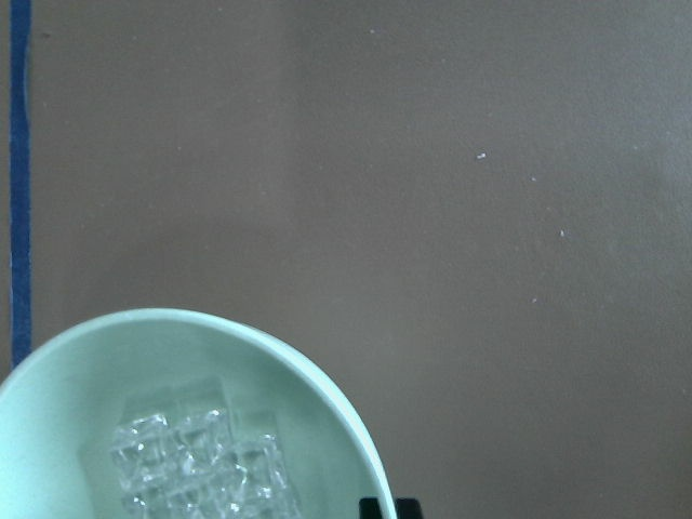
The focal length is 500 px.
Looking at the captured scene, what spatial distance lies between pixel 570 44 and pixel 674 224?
0.237 ft

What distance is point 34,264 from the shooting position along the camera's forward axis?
0.213 metres

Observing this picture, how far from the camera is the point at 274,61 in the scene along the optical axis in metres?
0.190

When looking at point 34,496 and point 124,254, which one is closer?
point 34,496

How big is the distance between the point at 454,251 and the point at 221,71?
0.371ft

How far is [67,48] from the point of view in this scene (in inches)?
7.99

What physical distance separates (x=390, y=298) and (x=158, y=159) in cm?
10.8

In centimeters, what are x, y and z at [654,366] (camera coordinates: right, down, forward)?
(11.0, 3.9, 17.9)

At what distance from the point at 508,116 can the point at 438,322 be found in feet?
0.261

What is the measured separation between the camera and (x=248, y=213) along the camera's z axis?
197 millimetres

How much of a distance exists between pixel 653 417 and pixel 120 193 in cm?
22.1

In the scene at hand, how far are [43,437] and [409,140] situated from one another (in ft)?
0.554

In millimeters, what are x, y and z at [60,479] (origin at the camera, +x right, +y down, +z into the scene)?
(-103, 80, 179)

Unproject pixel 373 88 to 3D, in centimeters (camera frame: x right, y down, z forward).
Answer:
(1.0, -6.3, 18.5)

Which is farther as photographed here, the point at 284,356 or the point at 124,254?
the point at 124,254

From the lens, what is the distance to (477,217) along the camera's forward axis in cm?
18.4

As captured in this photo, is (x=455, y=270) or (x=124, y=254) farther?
(x=124, y=254)

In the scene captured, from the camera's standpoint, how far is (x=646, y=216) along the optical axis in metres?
0.175

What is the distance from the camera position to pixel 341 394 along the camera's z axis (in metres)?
0.193

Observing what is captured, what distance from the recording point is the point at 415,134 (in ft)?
0.605

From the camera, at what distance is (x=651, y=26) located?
0.557 ft
